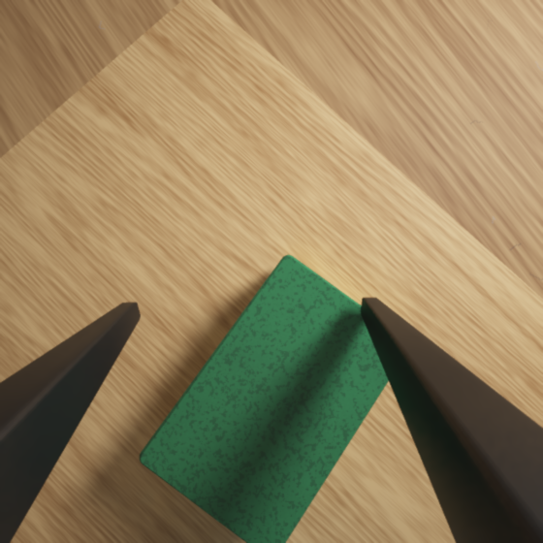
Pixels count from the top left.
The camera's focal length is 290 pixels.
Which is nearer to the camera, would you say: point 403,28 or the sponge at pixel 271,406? the sponge at pixel 271,406
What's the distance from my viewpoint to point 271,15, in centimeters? about 16.1 centimeters
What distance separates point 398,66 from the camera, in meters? about 0.161 meters
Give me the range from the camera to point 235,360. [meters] about 0.115 meters
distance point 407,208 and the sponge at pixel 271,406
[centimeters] about 11.6 centimeters
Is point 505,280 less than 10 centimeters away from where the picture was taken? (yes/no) no
